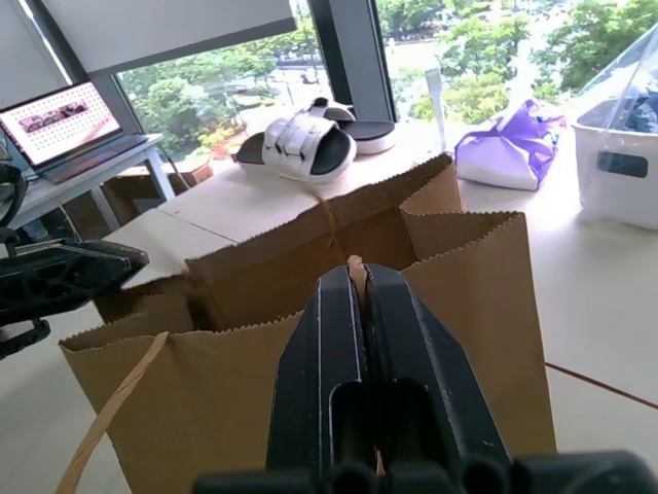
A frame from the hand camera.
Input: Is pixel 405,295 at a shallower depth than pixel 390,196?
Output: yep
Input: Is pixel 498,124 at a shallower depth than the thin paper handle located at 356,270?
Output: nope
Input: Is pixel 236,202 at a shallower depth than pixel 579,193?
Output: nope
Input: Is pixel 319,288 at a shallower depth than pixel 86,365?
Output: yep
